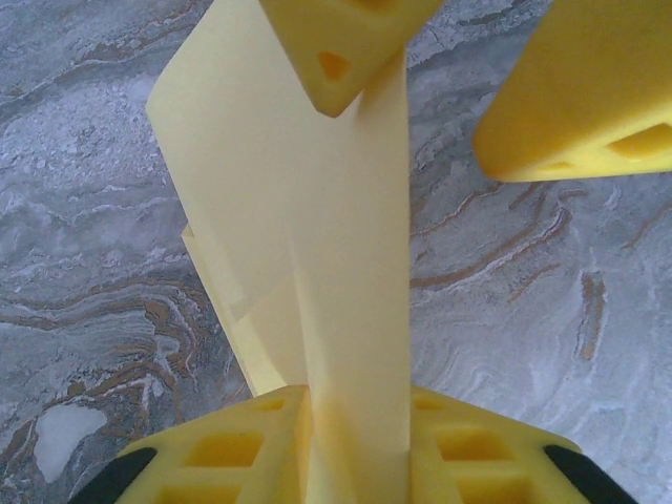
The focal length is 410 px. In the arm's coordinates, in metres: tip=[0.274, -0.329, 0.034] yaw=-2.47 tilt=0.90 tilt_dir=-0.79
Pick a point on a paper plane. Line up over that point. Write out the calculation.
Paper plane: at (305, 231)
Going straight down, the gripper lands at: (347, 407)
Offset right in the picture ≈ -0.010 m
Offset up in the picture ≈ 0.045 m
Picture right, in the arm's axes = (cos(yaw), sin(yaw)) = (cos(-2.47), sin(-2.47)) = (-0.783, -0.622)
Picture up, in the arm's axes = (-sin(yaw), cos(yaw)) = (0.622, -0.783)
Move = offset right × picture right + offset up × picture up = -0.010 × (-0.783, -0.622) + 0.045 × (0.622, -0.783) = (0.036, -0.029) m
New position = tip + move = (0.274, -0.329) + (0.036, -0.029) = (0.310, -0.358) m
Length of the move = √(0.036² + (-0.029)²) = 0.046 m
Lined up before moving (within 0.02 m)? 0.046 ≥ 0.02, so no
